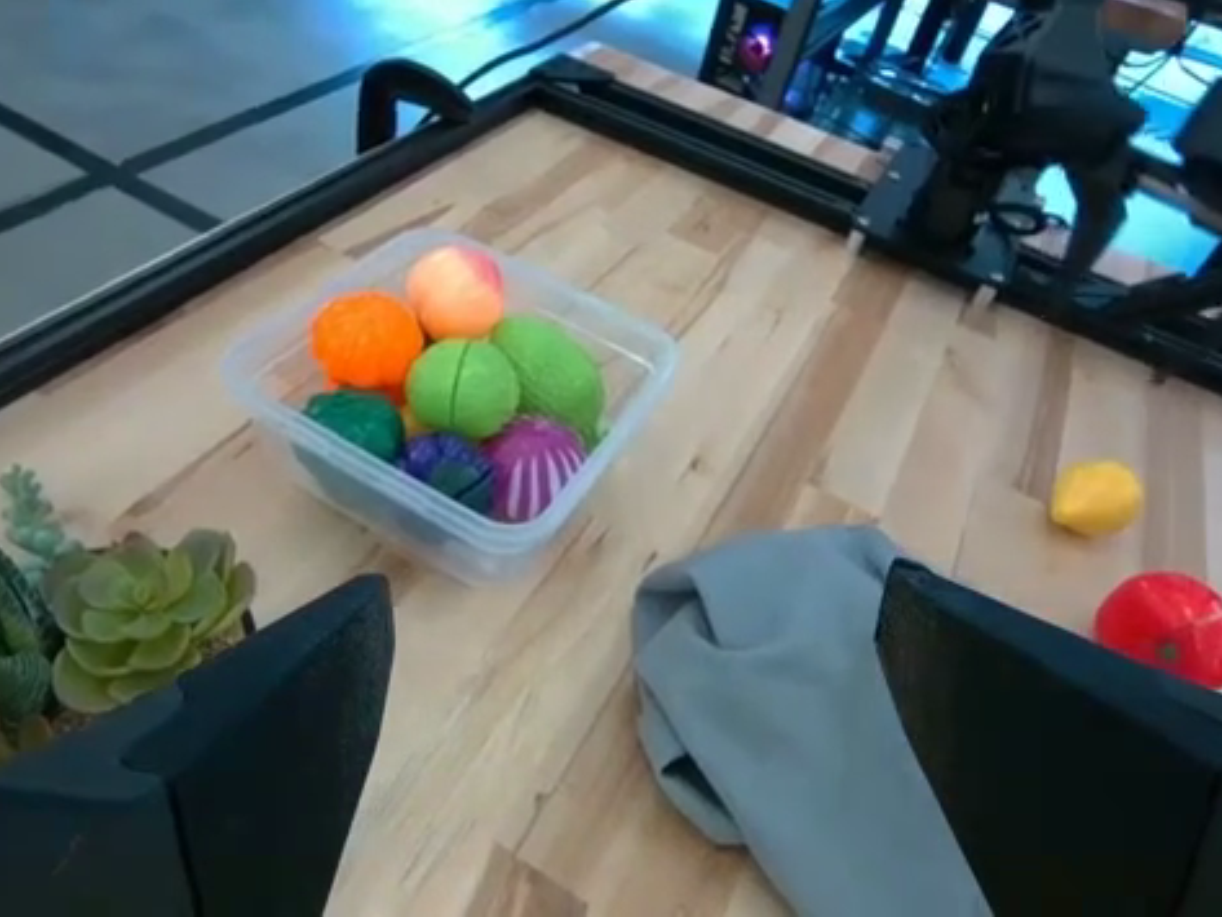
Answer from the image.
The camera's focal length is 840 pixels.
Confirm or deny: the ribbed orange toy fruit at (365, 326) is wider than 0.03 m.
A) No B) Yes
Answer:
B
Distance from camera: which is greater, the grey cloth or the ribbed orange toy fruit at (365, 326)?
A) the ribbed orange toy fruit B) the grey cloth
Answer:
A
